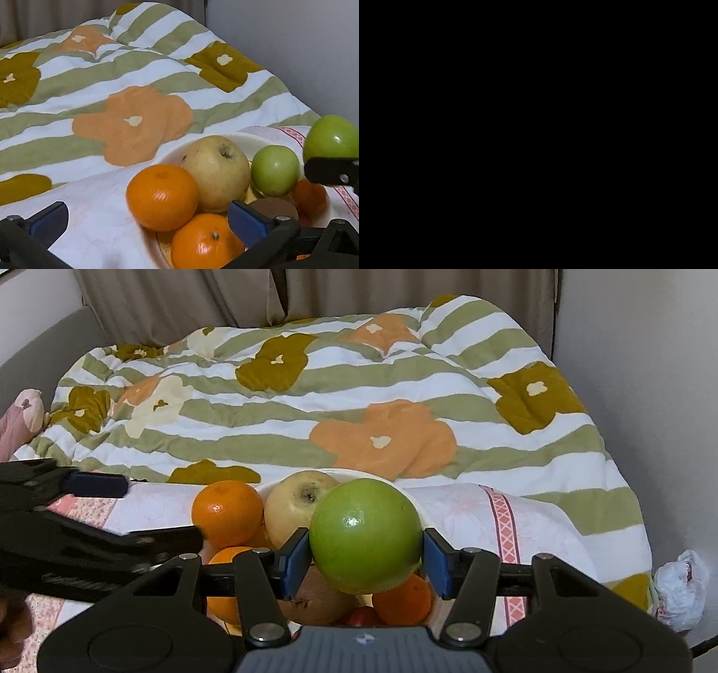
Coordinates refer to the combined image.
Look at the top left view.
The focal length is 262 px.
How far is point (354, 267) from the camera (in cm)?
5.2
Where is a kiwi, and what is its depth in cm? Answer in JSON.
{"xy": [278, 208], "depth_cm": 18.5}
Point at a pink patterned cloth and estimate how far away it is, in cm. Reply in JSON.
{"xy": [96, 216], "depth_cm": 25.6}
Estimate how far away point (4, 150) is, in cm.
56.3
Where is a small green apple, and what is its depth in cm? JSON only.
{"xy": [274, 170], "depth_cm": 23.1}
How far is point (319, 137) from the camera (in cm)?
15.6
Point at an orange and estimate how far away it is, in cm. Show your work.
Pixel: (162, 198)
Edge pixels: (129, 209), (197, 186)
Size in pixels = √((197 - 129)² + (209 - 186)²) = 72 px
Physical size ≈ 5.8 cm
Distance from the camera = focal length × physical size / size in pixels = 262 × 5.8 / 72 = 21.1 cm
